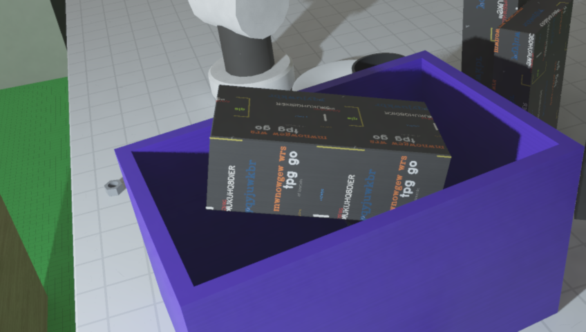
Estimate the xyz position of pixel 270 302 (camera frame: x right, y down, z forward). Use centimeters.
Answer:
(-1.4, 8.5, 41.0)

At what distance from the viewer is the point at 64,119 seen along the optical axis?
2.696 metres

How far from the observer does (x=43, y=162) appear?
243.5 centimetres

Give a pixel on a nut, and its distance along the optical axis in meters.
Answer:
(114, 187), 0.776 meters

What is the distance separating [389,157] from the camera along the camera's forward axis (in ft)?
1.485

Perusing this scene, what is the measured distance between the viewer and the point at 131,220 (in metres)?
0.737

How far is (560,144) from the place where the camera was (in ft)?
1.540

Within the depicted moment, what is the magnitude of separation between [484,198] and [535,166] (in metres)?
0.043

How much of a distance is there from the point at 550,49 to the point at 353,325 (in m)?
0.359

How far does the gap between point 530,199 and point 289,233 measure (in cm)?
25.2

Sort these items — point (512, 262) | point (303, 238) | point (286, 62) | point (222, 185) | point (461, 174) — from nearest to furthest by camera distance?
point (222, 185), point (512, 262), point (461, 174), point (303, 238), point (286, 62)

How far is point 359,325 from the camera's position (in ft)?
1.501

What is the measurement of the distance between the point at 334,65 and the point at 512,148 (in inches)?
18.64

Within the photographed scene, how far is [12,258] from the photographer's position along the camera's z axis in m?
1.581

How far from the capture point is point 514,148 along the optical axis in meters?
0.521

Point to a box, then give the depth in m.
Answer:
(320, 153), 0.449 m

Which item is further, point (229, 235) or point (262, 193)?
point (229, 235)

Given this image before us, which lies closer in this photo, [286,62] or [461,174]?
[461,174]

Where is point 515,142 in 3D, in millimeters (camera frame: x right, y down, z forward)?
(175, -19, 517)
